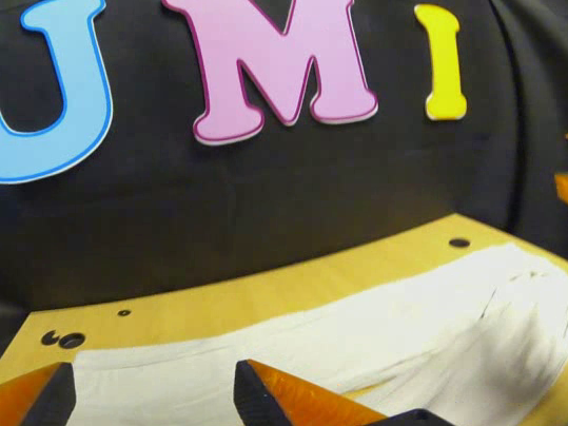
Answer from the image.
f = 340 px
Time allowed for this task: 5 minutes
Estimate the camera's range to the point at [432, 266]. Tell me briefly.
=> 64.1 cm, roughly.
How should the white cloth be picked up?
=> Pinch a raised fold or a loose edge of the cloth and lift it gently so it doesn't snag.
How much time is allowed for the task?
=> The task is allowed 5 minutes.
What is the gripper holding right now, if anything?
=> Nothing that can be seen
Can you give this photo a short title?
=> Colorful letters above a draped cloth
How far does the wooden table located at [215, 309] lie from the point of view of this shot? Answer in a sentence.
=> The wooden table located at [215, 309] sits about 57.9 cm away.
